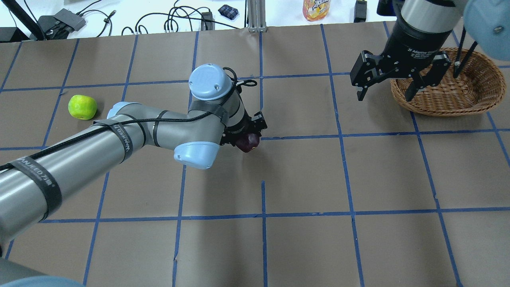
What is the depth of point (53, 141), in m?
0.93
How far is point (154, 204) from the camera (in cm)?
81.8
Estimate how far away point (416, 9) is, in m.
0.36
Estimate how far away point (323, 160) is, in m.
0.84
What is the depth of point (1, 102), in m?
1.00
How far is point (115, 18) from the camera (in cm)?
125.7
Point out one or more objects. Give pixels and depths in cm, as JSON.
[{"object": "green apple", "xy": [84, 107], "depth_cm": 90.0}, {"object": "dark blue pouch", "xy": [229, 12], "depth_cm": 120.6}, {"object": "orange snack bag", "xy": [312, 10], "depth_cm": 114.8}, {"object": "aluminium frame post", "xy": [256, 8], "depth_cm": 97.3}, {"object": "black power adapter", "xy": [208, 22], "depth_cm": 117.7}]
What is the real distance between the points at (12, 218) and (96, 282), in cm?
55.0
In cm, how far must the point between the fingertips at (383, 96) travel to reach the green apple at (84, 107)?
87.9
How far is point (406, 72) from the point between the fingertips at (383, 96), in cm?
8.0
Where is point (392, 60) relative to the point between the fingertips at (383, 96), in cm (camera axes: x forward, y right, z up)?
-9.5, -2.9, 4.2
